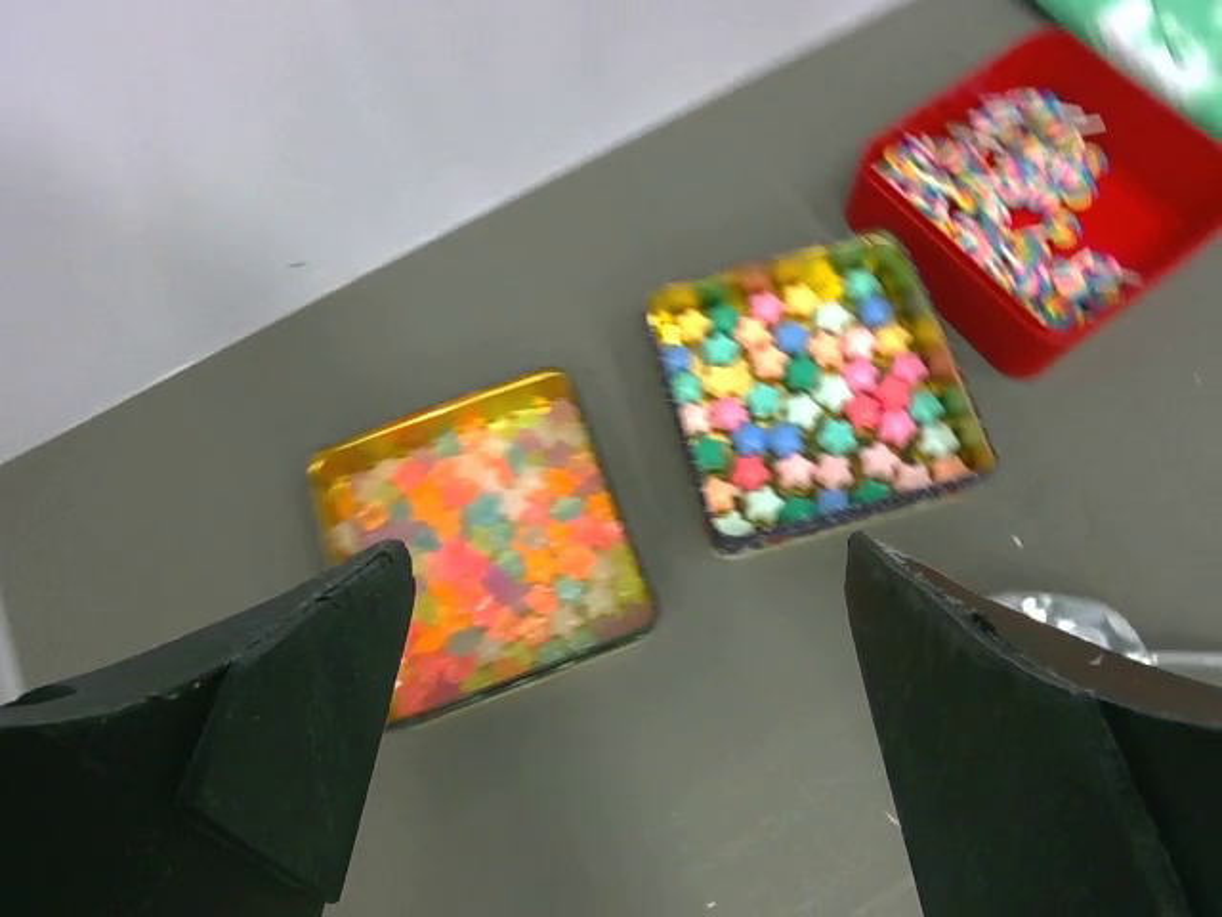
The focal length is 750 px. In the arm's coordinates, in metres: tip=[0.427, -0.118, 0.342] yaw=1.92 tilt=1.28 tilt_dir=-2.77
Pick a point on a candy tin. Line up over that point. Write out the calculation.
Candy tin: at (485, 482)
Spot straight below the gripper: (668, 706)
Offset right in the image ≈ -0.115 m
Offset up in the image ≈ 0.135 m
Image right, in the arm's axes = (cos(yaw), sin(yaw)) = (cos(1.92), sin(1.92)) = (-0.342, 0.940)
Image up, in the arm's axes = (-sin(yaw), cos(yaw)) = (-0.940, -0.342)
Move = offset right × image right + offset up × image up = -0.115 × (-0.342, 0.940) + 0.135 × (-0.940, -0.342) = (-0.088, -0.154) m
Goal = tip + move = (0.427, -0.118) + (-0.088, -0.154) = (0.339, -0.272) m
Distance to move = √((-0.088)² + (-0.154)²) = 0.177 m
Lined up to begin with (within 0.02 m)? 0.177 ≥ 0.02, so no
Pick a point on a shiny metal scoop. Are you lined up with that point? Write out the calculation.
Shiny metal scoop: at (1089, 619)
Spot straight below the gripper: (668, 706)
Offset right in the image ≈ 0.234 m
Offset up in the image ≈ 0.043 m
Image right, in the arm's axes = (cos(yaw), sin(yaw)) = (cos(1.92), sin(1.92)) = (-0.342, 0.940)
Image up, in the arm's axes = (-sin(yaw), cos(yaw)) = (-0.940, -0.342)
Move = offset right × image right + offset up × image up = 0.234 × (-0.342, 0.940) + 0.043 × (-0.940, -0.342) = (-0.120, 0.205) m
Goal = tip + move = (0.427, -0.118) + (-0.120, 0.205) = (0.307, 0.087) m
Distance to move = √((-0.120)² + 0.205²) = 0.238 m
Lined up (within 0.02 m)? 0.238 ≥ 0.02, so no
